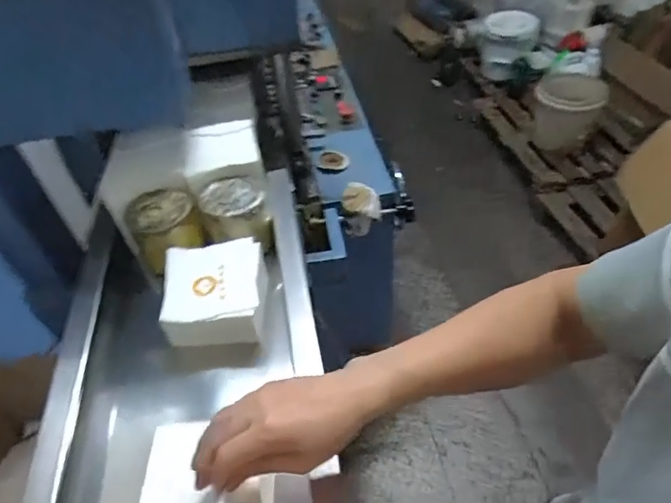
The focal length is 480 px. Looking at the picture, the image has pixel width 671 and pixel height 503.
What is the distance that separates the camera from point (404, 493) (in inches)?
53.63

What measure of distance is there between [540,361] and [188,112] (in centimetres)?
71.5

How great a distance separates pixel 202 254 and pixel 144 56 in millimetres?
342

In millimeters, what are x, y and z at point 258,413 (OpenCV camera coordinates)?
(-59, 123, 363)

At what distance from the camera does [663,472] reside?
0.992 feet

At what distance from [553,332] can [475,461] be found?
113.9 cm

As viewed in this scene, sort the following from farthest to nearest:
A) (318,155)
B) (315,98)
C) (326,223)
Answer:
(315,98), (318,155), (326,223)

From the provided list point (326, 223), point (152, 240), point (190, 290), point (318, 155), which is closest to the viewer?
point (190, 290)

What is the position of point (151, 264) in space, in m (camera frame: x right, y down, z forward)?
(-0.273, 0.019, 0.713)

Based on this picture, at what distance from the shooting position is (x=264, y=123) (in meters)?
0.956

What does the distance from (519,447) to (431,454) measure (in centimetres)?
25.6

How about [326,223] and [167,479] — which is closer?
[167,479]

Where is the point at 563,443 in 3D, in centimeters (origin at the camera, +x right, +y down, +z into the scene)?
(66.2, 55.8, 138.8)

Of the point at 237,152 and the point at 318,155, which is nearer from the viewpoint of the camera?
the point at 237,152

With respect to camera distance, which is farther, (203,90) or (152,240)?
(203,90)

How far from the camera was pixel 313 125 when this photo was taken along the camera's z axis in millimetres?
1237

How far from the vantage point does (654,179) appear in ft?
4.460

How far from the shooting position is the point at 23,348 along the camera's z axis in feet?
4.404

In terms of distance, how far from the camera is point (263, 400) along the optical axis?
1.219ft

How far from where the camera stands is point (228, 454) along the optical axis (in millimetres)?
357

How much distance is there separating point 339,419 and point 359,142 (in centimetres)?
94.5

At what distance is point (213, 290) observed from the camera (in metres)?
0.609

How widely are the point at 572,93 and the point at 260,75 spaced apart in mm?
1688
